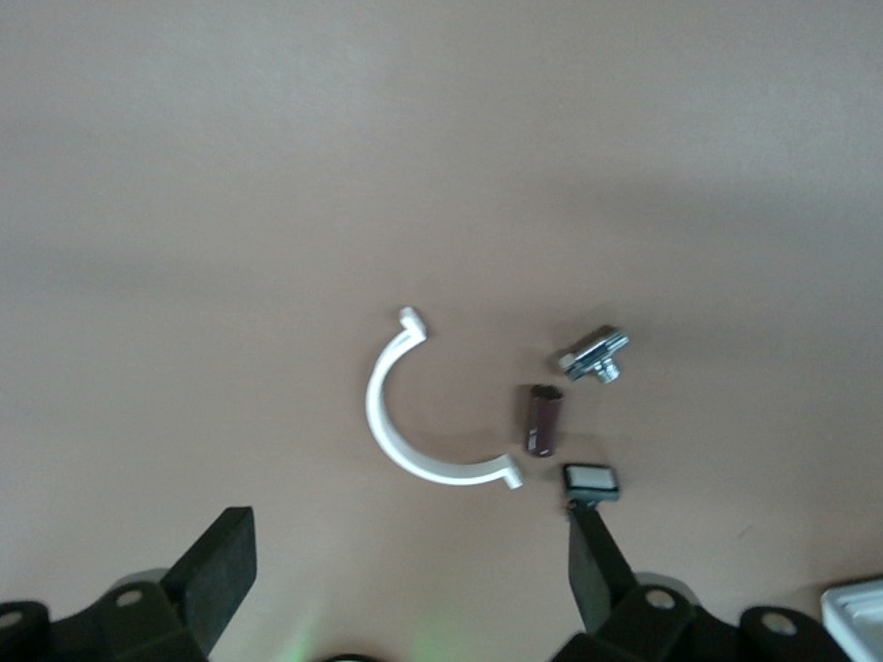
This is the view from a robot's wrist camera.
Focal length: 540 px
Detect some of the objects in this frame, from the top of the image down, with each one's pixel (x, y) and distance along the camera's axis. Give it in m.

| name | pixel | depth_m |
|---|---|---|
| white curved plastic handle | [414, 331] | 0.459 |
| silver metal fitting | [595, 353] | 0.458 |
| dark brown cylinder | [545, 402] | 0.469 |

